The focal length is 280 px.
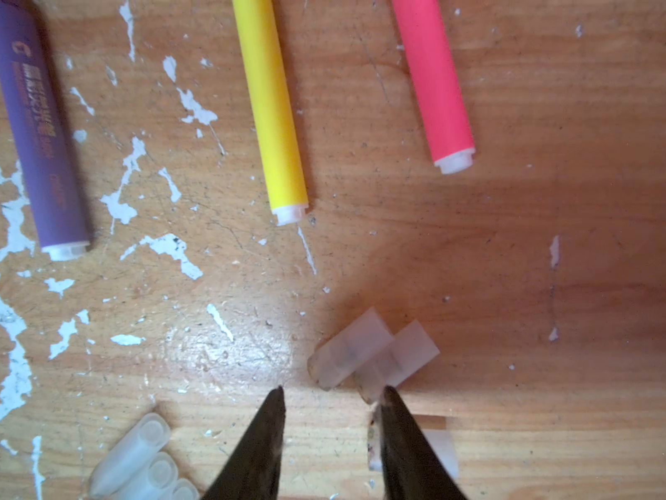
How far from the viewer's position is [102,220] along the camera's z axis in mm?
128

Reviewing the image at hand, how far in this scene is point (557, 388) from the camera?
0.401 ft

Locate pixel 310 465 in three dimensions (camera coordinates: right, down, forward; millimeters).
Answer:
(-11, 94, 133)

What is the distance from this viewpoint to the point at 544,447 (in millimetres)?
125

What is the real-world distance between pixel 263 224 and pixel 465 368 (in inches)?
4.20

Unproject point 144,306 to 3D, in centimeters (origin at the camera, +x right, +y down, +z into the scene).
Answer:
(-8.8, 2.4, 13.1)

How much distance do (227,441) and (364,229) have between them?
0.114 m

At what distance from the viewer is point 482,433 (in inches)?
4.97

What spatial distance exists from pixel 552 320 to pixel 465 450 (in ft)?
0.215

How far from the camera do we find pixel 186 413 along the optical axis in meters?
0.135

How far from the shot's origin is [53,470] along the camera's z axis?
14.3cm

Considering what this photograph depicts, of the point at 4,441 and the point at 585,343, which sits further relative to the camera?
the point at 4,441

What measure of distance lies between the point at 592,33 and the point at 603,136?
3.7 cm

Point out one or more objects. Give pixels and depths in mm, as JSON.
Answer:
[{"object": "purple pen", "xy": [41, 129], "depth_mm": 115}]

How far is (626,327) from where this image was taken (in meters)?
0.118

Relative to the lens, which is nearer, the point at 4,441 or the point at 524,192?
the point at 524,192

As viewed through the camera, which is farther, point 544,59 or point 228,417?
point 228,417

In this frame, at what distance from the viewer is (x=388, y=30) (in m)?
0.111
